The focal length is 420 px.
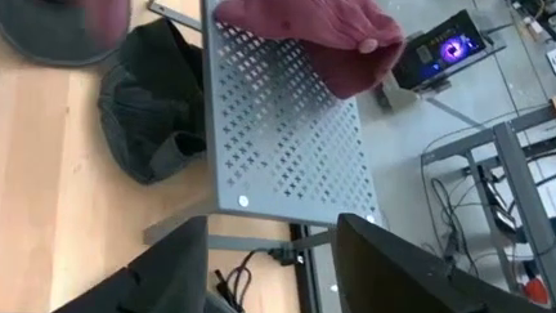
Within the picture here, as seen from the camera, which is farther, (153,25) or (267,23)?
(153,25)

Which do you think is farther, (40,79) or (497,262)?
(497,262)

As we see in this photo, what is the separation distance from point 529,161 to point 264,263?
299.5cm

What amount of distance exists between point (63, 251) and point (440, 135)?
3.289 metres

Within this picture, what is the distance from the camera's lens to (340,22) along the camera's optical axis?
1.246 feet

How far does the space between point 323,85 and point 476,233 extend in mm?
2791

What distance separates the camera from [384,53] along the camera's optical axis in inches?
16.45

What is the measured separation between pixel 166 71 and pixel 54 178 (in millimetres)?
178

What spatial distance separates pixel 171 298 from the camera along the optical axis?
0.065m

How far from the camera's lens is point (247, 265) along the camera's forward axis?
0.491 metres

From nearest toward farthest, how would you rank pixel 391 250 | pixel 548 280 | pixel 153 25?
pixel 391 250, pixel 153 25, pixel 548 280

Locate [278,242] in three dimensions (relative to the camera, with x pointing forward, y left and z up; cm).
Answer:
(53.7, 0.1, -11.1)

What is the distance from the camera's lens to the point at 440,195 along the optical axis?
296.1 centimetres

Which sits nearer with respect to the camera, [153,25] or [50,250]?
[50,250]

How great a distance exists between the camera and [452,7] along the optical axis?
4.376m

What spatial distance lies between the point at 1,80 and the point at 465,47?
2535 mm

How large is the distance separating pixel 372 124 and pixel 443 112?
3.572 feet

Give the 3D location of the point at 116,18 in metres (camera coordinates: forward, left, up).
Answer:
(0.438, 0.178, 0.152)

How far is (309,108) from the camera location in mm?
453

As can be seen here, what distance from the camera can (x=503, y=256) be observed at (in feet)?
8.672

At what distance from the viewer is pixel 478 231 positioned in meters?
2.899

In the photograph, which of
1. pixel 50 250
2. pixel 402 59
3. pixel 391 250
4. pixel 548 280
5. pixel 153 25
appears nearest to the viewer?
pixel 391 250

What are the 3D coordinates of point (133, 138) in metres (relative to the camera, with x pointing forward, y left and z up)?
(0.428, 0.155, 0.019)
